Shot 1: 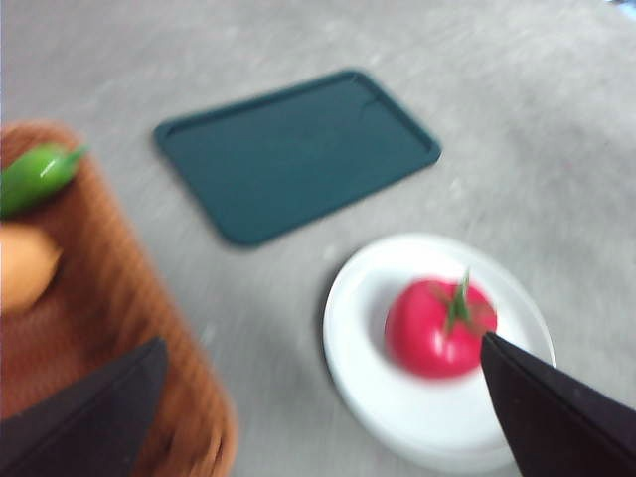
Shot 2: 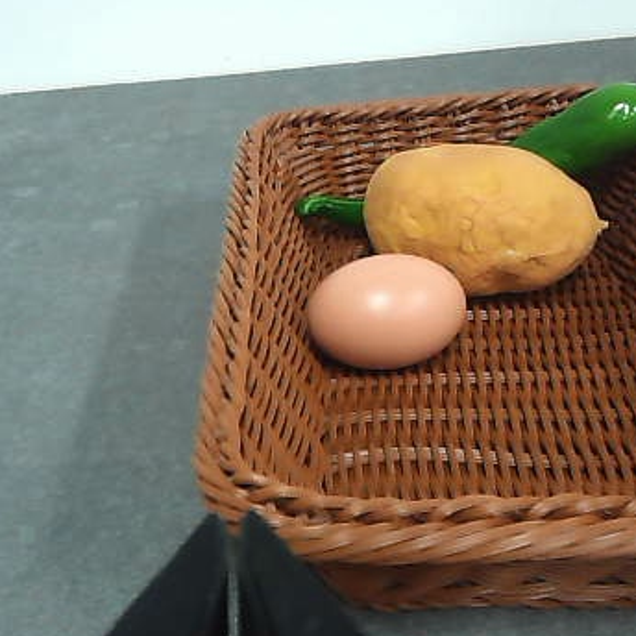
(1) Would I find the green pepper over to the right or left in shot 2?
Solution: Right
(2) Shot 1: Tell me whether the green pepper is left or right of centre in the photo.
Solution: Left
